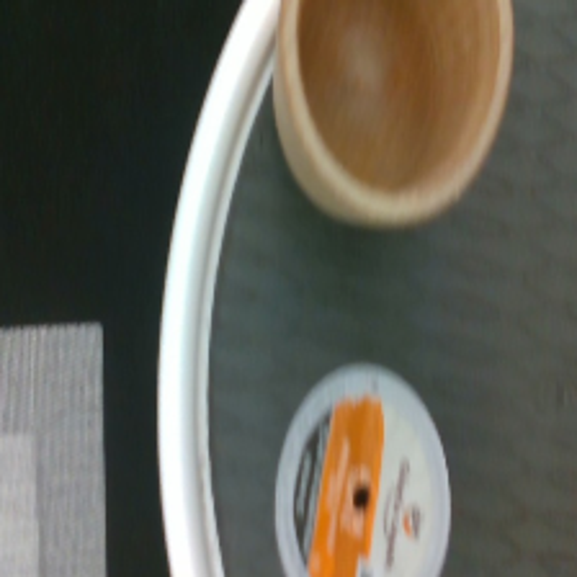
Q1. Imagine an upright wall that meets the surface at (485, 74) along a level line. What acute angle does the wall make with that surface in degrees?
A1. 18

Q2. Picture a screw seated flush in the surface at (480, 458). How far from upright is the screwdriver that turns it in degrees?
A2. 0

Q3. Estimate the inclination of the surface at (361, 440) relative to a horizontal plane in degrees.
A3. 2

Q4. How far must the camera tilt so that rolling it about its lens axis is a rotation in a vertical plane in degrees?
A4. 89

